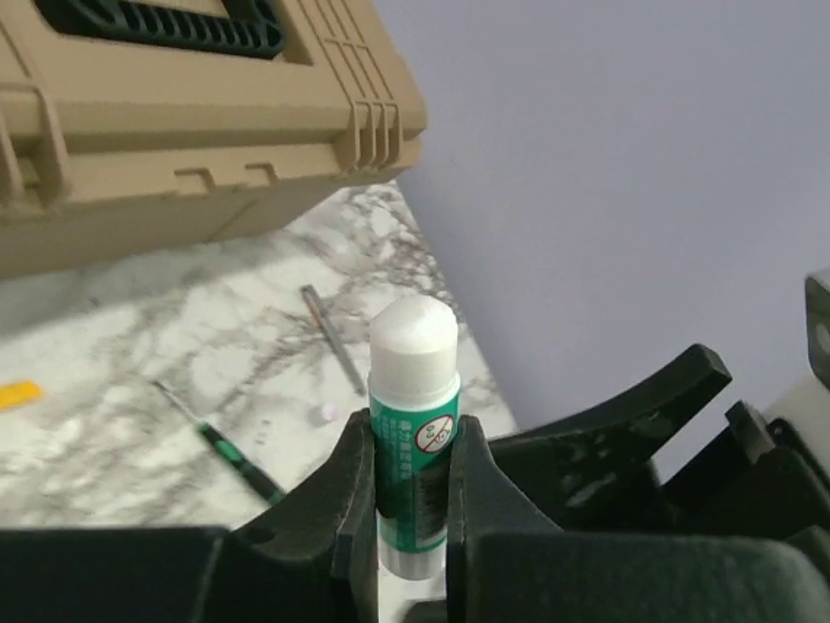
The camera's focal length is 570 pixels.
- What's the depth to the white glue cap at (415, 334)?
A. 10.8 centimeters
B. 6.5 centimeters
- A
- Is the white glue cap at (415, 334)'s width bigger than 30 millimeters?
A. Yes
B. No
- B
